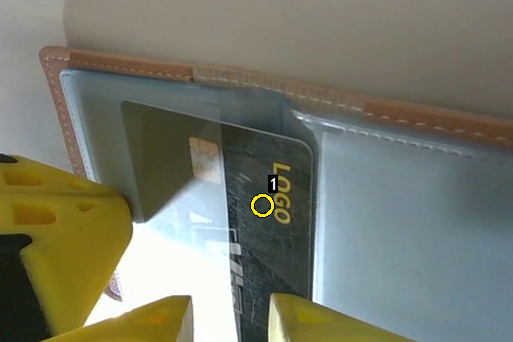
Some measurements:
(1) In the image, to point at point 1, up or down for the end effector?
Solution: Up, in the camera frame.
